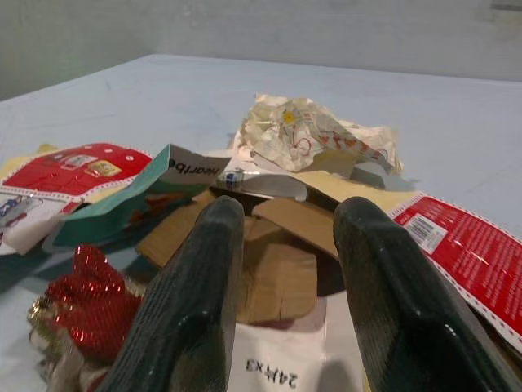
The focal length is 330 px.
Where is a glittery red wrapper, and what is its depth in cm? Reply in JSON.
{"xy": [96, 312], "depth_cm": 11.4}
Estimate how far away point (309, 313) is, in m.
0.140
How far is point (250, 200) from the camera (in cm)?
21.8
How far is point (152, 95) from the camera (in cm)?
47.2
